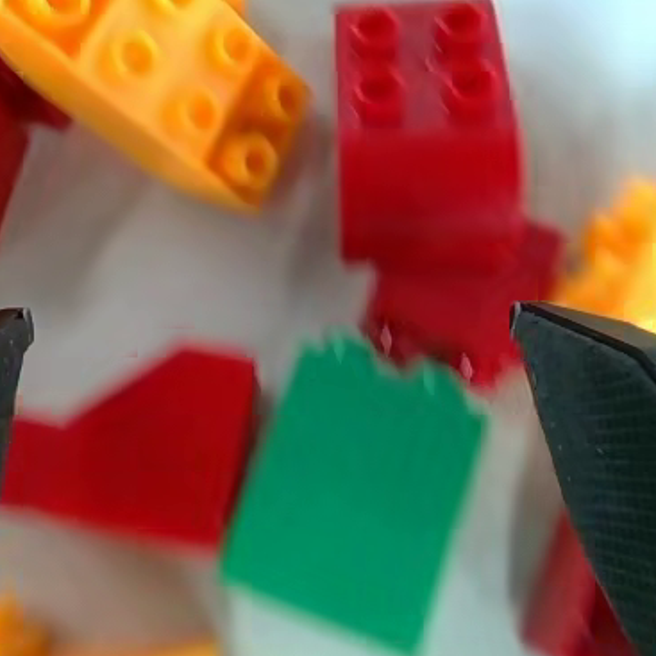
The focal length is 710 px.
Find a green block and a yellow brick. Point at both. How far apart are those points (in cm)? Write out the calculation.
Green block: at (361, 472), depth ≈ 10.6 cm
Yellow brick: at (99, 16), depth ≈ 11.2 cm
Gap across the image ≈ 8.2 cm
Depth gap = 11.2 - 10.6 = 0.6 cm
Distance = sqrt(gap across the image^2 + depth gap^2) = sqrt(8.2^2 + 0.6^2) = 8.2 cm
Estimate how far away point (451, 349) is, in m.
0.12
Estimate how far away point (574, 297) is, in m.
0.12
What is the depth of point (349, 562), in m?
0.10
